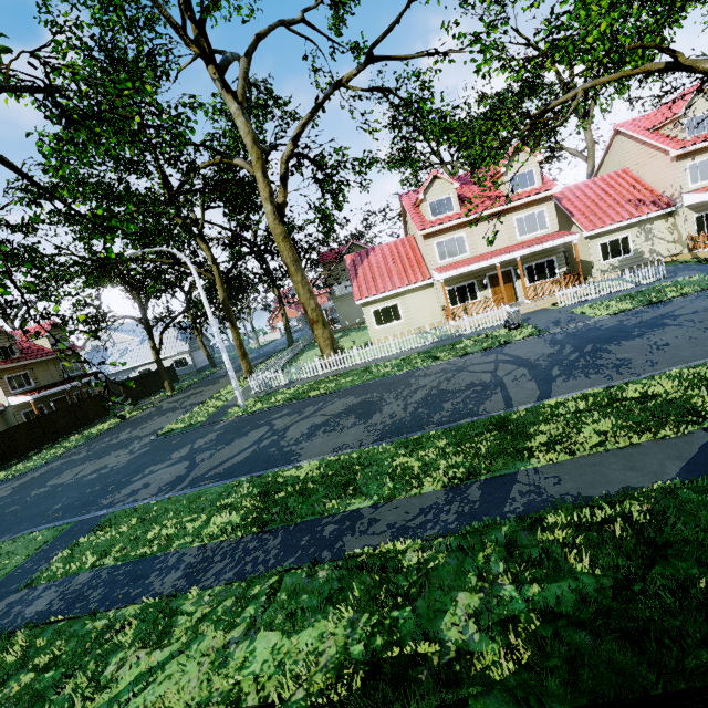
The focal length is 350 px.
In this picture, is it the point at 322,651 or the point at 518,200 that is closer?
the point at 322,651

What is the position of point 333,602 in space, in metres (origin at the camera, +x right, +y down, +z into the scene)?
(-0.28, 3.35, 4.77)

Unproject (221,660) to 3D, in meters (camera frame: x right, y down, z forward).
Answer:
(-1.66, 3.86, 4.45)

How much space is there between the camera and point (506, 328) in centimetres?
1777

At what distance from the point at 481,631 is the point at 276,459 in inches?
308

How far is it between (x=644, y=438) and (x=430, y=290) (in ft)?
60.2

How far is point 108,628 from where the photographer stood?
5.66 metres

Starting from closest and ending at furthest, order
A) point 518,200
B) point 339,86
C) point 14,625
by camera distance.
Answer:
1. point 14,625
2. point 339,86
3. point 518,200

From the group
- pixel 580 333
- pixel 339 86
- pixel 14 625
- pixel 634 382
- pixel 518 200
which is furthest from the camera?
pixel 518 200

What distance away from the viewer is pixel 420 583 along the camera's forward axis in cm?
474

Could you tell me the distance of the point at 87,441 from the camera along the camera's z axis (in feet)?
73.2

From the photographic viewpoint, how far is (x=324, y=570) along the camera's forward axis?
5.54m

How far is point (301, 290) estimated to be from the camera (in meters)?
21.1

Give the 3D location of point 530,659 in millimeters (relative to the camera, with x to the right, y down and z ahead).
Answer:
(1712, 2969, 3436)

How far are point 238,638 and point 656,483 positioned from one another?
6253 mm

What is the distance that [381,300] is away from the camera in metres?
24.1

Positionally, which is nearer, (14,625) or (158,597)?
(158,597)

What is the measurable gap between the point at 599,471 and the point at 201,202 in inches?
1010

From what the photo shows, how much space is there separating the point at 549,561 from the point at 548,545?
231 millimetres

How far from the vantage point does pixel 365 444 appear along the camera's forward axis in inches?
392

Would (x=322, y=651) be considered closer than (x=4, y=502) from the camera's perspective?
Yes

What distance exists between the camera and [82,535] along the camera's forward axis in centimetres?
944

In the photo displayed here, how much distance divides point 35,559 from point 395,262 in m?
22.5
